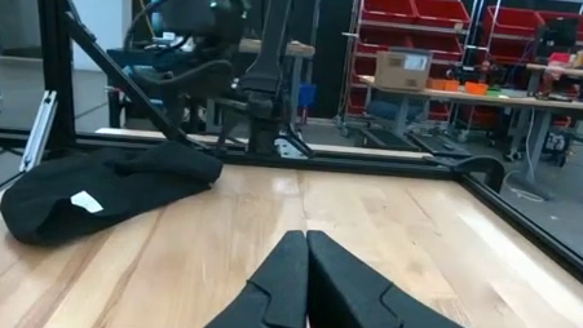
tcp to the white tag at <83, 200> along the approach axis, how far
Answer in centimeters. It's 35.6 cm.
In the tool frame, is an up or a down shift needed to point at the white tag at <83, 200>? To aim directly at the white tag at <83, 200>, the end effector must shift, in its own frame, down.
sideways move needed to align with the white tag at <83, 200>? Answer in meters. Roughly 0.231 m to the left for the white tag at <83, 200>.
